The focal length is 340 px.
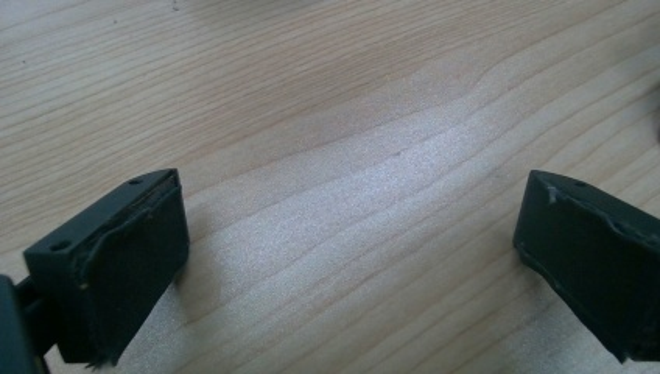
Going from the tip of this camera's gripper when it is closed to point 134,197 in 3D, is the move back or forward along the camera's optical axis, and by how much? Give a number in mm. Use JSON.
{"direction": "back", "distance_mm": 36}

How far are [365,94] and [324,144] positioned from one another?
0.104ft

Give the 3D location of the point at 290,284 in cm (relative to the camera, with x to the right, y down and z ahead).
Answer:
(-1.5, 3.5, 12.3)

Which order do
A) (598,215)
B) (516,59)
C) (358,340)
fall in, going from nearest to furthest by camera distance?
(598,215), (358,340), (516,59)

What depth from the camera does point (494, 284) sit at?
0.124m

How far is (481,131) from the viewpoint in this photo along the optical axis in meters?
0.148

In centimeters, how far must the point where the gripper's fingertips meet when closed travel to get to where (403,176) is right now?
3.5

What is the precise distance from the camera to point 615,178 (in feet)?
0.462

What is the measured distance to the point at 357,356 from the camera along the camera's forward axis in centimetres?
11.5

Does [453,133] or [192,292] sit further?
[453,133]

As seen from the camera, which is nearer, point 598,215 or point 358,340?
point 598,215

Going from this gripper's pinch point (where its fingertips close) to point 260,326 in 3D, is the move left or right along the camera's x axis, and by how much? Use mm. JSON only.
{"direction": "left", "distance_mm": 34}

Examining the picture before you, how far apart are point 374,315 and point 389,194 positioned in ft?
0.153

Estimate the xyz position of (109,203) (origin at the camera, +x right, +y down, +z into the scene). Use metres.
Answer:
(-0.048, 0.003, 0.073)

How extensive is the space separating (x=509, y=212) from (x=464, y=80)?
0.065 meters

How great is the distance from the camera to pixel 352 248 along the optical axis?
128mm

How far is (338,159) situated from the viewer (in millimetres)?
141

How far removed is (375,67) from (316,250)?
91mm

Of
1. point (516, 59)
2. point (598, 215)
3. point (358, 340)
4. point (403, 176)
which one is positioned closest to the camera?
point (598, 215)

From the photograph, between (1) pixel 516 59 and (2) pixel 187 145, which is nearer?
(2) pixel 187 145

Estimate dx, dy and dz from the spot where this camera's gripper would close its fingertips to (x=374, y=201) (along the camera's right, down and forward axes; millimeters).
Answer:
(8, 4, 23)

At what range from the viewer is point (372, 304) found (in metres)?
0.121

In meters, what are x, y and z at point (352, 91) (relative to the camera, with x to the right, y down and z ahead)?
(0.010, -0.044, 0.155)

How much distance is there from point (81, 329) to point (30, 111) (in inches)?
5.34

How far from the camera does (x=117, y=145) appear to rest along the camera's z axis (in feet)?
0.468

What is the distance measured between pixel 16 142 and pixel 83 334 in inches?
5.01

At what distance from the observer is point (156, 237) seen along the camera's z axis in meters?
0.081
